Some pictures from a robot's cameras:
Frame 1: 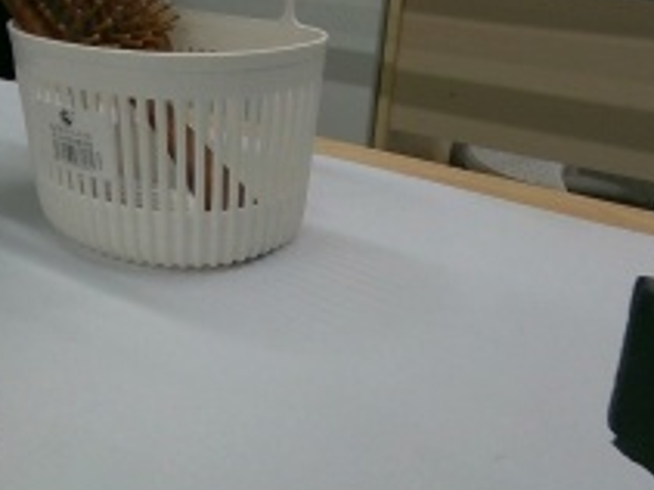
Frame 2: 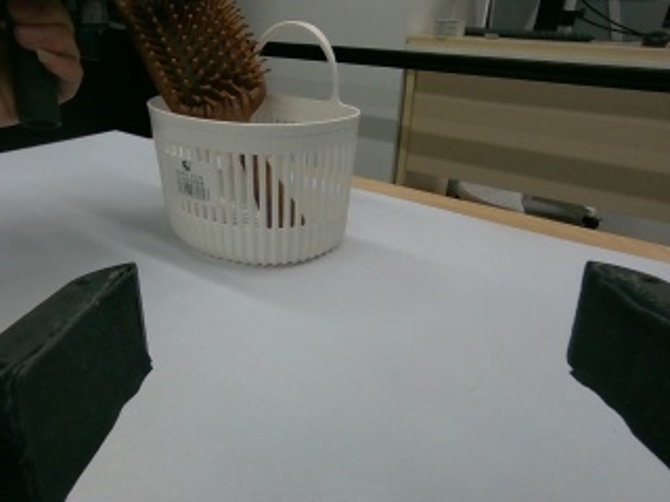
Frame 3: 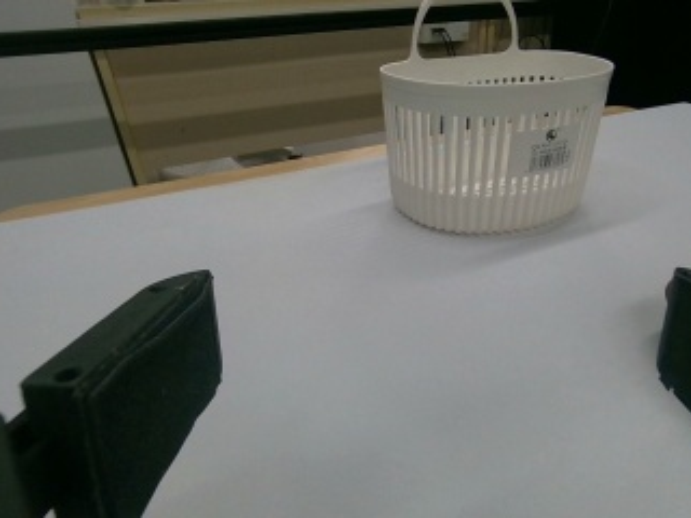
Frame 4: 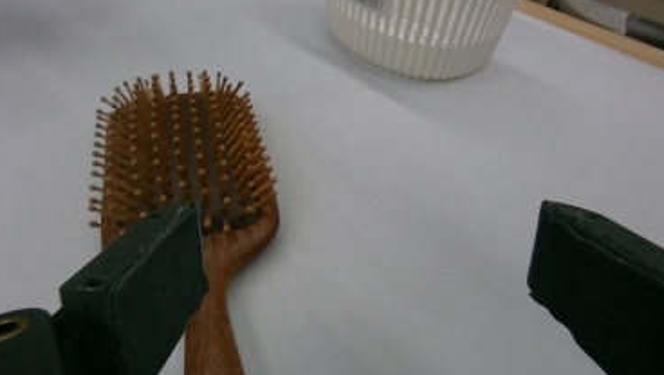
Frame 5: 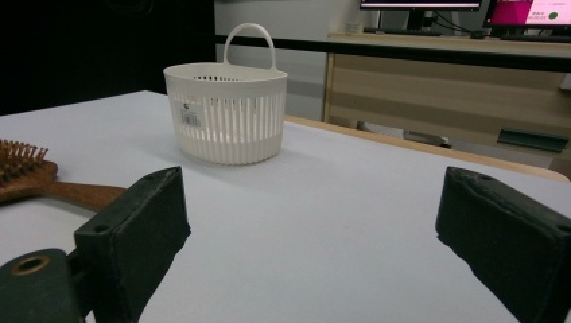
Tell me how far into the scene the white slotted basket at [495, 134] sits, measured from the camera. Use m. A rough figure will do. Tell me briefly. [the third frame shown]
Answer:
0.27 m from the camera.
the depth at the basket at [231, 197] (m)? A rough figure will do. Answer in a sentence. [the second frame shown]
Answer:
The basket at [231, 197] sits about 0.29 m away.
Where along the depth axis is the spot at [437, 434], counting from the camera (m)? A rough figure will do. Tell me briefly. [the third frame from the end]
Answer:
Roughly 0.18 m from the viewpoint.
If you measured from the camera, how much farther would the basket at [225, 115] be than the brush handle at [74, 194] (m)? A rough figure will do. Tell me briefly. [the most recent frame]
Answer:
0.06 m more distance.
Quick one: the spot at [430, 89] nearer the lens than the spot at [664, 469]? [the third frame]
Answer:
no
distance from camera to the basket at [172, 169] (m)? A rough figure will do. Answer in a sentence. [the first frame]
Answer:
I'd say 0.28 m.
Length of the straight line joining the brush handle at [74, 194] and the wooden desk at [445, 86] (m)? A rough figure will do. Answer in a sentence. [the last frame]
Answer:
I get 1.39 m.
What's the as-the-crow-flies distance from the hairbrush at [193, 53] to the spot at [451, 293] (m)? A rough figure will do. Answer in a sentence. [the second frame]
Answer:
I get 0.24 m.
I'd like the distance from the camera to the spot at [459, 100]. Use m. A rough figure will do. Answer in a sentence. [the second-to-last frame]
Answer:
Its depth is about 0.29 m.
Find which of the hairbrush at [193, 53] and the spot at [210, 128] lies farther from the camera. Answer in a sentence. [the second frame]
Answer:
The farther one is the hairbrush at [193, 53].
